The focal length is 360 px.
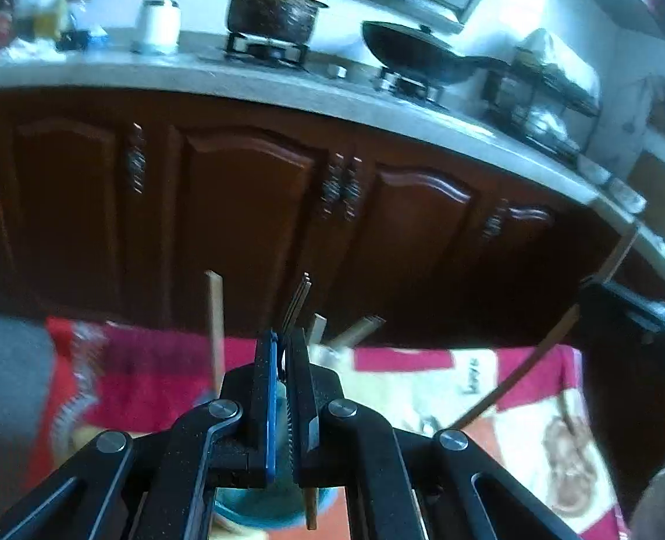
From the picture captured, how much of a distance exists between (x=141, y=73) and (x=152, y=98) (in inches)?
2.19

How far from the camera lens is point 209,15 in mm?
865

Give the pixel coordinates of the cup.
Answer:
[268, 511]

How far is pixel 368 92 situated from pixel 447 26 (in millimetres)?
663

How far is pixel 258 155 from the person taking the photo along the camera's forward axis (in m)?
0.652

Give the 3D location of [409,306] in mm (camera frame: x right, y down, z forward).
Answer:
(219, 104, 1001)

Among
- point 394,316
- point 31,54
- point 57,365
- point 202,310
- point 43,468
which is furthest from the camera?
point 394,316

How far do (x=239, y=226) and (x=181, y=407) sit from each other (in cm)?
46.7

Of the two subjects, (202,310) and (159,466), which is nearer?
(159,466)

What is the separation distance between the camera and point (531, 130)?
1.078 metres

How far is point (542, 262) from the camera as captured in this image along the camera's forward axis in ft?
3.280

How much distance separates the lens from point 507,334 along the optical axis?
1188 millimetres

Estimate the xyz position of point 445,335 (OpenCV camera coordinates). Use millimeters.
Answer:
(371, 212, 1119)

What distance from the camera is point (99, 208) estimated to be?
644 millimetres

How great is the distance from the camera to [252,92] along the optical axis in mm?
557

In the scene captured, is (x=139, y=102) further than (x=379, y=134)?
No

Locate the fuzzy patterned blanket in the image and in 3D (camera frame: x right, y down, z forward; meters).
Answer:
(533, 397), at (0.350, 0.217, 0.517)

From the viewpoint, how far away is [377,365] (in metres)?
0.443

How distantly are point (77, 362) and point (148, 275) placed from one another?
0.472 meters

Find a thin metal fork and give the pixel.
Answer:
[297,301]
